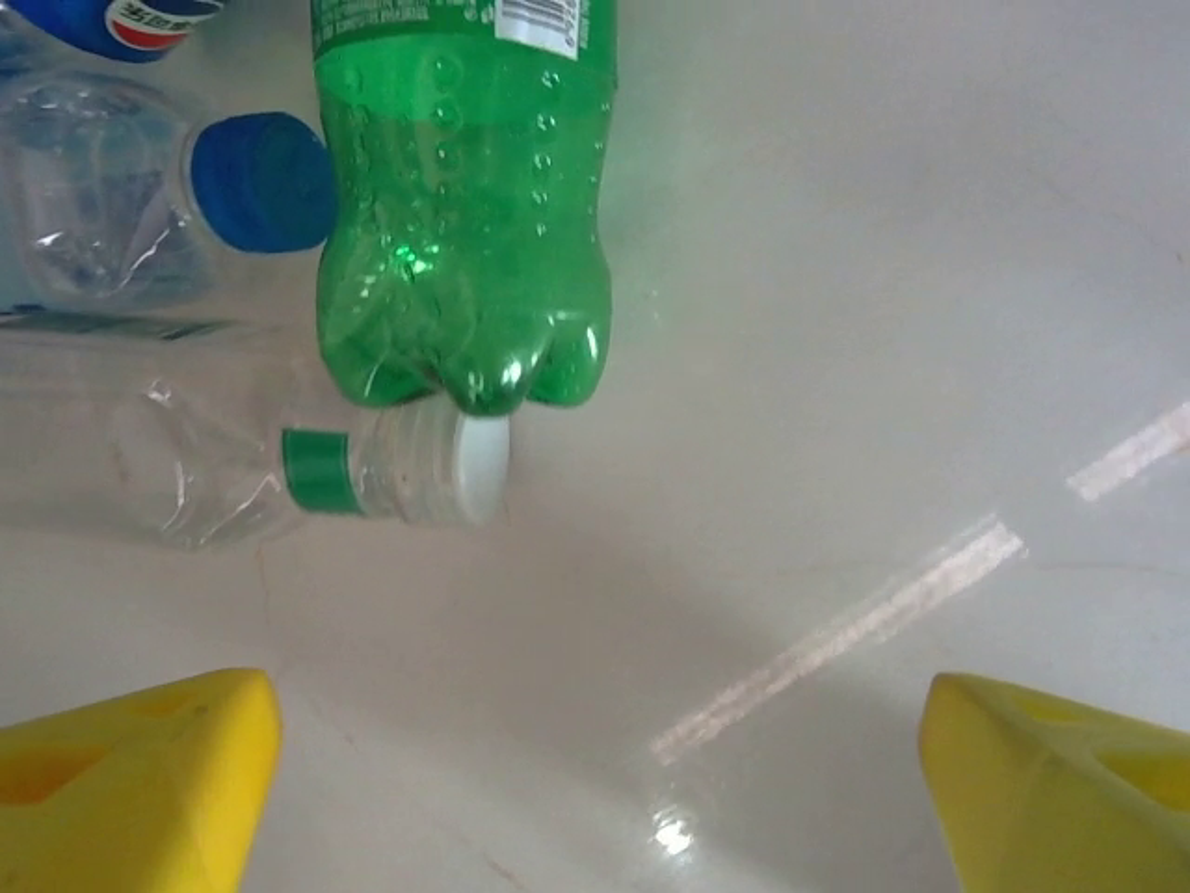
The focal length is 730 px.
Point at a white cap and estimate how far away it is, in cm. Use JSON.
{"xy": [484, 469], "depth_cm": 19.5}
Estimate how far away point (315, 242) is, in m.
0.19
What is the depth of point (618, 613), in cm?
21.7
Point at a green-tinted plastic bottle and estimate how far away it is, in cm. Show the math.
Position in the image: (467, 186)
Opposite edges: (337, 209), (597, 209)
Apparent size = 597 - 337 = 260 px
Actual size ≈ 5.2 cm
Distance = focal length * actual size / apparent size = 730 * 5.2 / 260 = 14.6 cm
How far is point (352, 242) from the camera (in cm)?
14.2
